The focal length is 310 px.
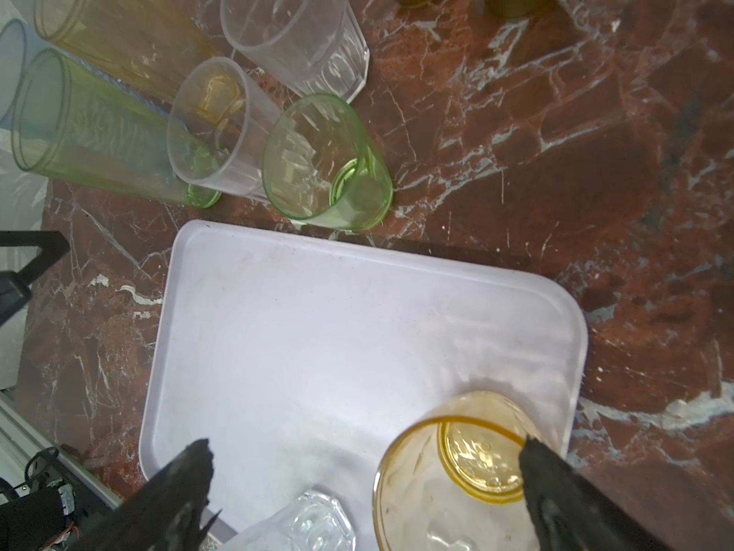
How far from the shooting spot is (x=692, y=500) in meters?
0.164

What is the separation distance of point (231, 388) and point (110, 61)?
0.274 meters

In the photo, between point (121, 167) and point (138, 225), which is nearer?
point (121, 167)

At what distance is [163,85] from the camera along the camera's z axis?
0.903ft

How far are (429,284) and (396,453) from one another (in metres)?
0.116

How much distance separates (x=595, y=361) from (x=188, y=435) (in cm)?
37.0

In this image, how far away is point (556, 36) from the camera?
8.16 inches

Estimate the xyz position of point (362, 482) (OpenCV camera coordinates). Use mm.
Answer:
(-3, 149, 238)

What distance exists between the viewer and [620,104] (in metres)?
0.190

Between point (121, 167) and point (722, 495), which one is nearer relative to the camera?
point (722, 495)

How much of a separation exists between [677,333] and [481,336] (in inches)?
3.97

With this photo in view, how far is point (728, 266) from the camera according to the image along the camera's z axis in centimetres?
16.5

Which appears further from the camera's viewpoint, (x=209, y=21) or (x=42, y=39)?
(x=209, y=21)

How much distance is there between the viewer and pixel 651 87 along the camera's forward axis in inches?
7.25

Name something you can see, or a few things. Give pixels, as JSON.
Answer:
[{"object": "short yellow glass", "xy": [458, 476]}]

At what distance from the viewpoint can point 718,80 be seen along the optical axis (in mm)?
172

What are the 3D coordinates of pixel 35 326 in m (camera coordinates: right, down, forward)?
(-0.548, 0.079, 0.504)

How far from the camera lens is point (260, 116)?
0.211 m
